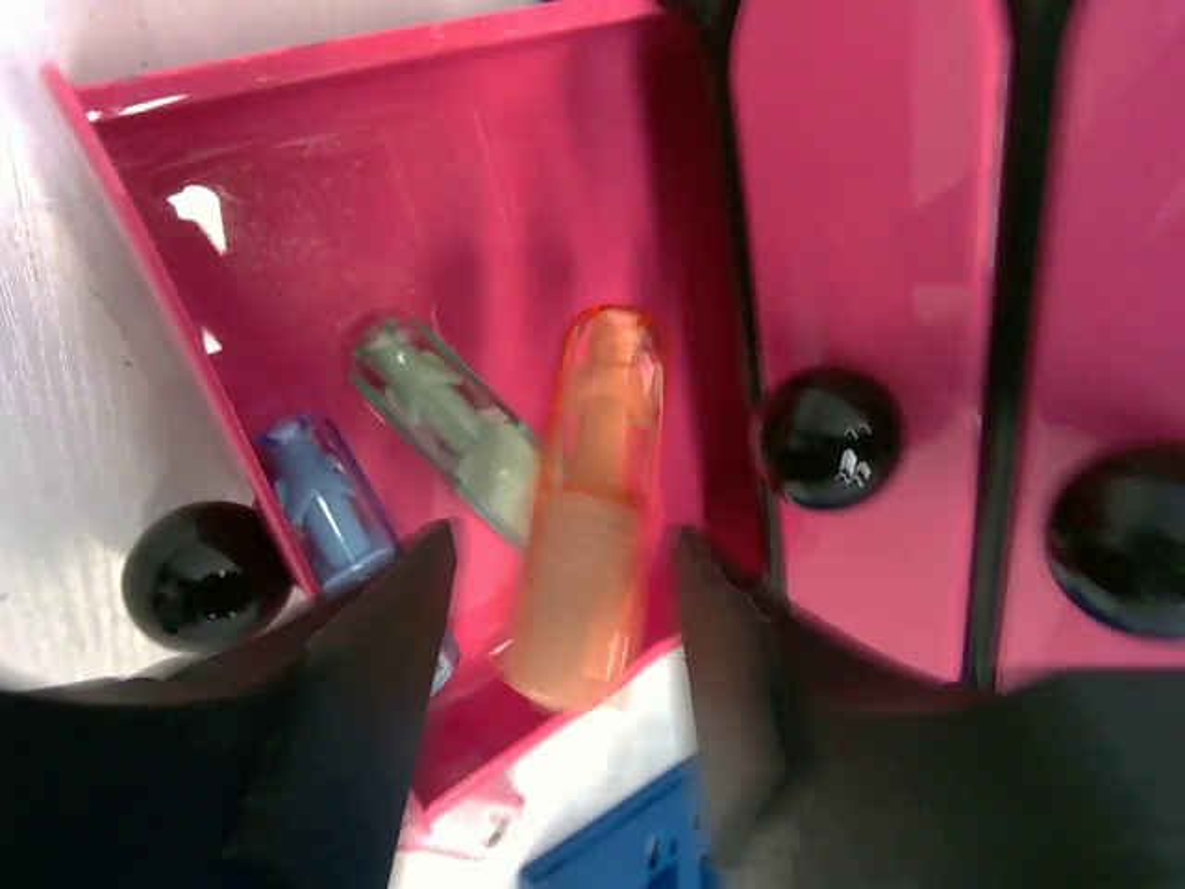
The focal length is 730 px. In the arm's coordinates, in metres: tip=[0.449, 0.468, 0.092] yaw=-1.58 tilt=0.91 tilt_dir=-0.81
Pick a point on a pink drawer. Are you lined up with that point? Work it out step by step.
Pink drawer: at (373, 206)
Going straight down, the gripper lands at: (562, 536)
Offset right in the picture ≈ -0.011 m
Offset up in the picture ≈ 0.065 m
Picture right, in the arm's axes = (cos(yaw), sin(yaw)) = (cos(-1.58), sin(-1.58)) = (-0.009, -1.000)
Picture up, in the arm's axes = (-sin(yaw), cos(yaw)) = (1.000, -0.009)
Move = offset right × picture right + offset up × picture up = -0.011 × (-0.009, -1.000) + 0.065 × (1.000, -0.009) = (0.065, 0.010) m
Target = tip + move = (0.449, 0.468) + (0.065, 0.010) = (0.514, 0.478) m
Length of the move = √(0.065² + 0.010²) = 0.066 m
Lined up (within 0.02 m)? 0.066 ≥ 0.02, so no
